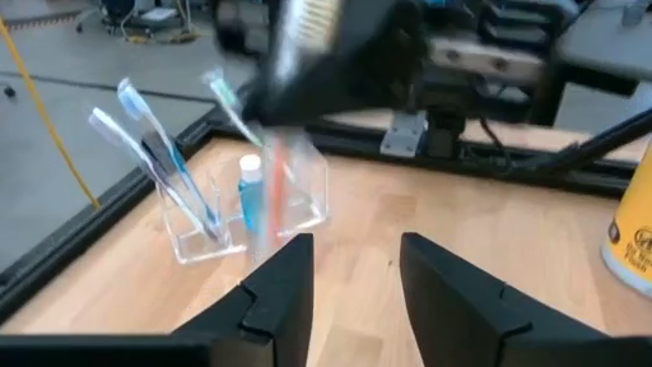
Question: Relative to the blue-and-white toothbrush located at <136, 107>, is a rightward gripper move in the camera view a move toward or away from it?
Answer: Away from.

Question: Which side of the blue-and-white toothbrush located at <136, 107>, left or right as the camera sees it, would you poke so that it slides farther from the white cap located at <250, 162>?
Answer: Right.

